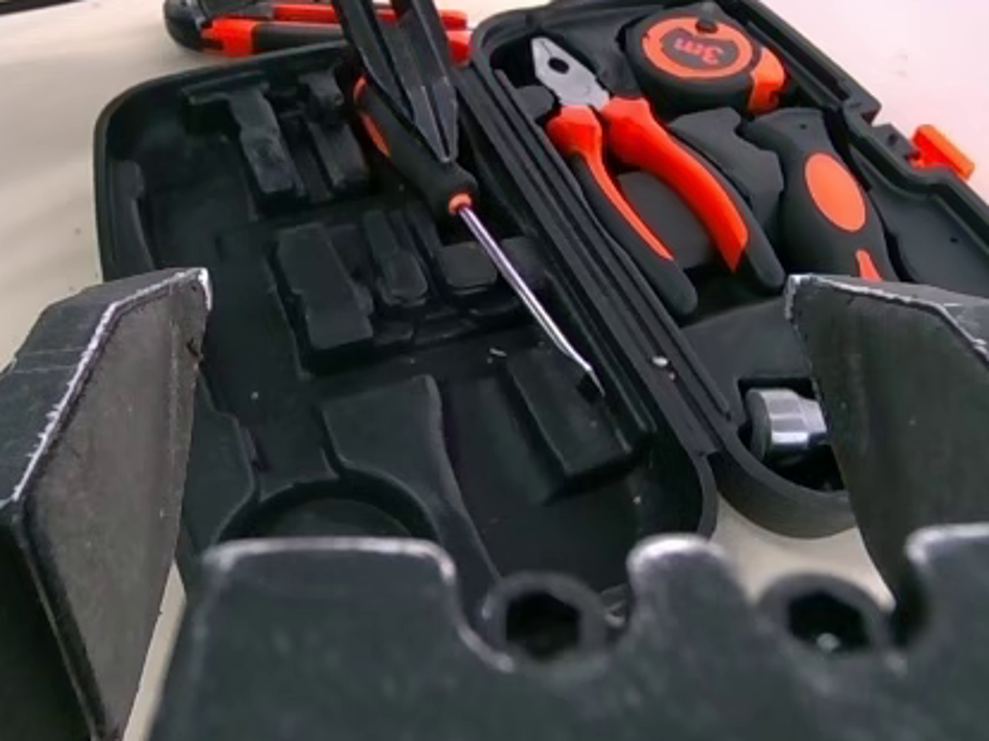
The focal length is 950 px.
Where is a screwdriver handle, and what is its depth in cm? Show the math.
Location: (834, 230)
Opposite edges: (778, 214), (860, 187)
Size in the image = sqrt((860 - 778)**2 + (214 - 187)**2) = 86 px
Actual size ~ 3.1 cm
Distance = focal length * actual size / size in the image = 950 * 3.1 / 86 = 34.2 cm
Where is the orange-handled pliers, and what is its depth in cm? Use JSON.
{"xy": [596, 123], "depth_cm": 34.8}
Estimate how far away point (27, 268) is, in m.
0.329
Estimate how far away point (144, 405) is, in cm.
8.1
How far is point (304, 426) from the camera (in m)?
0.270
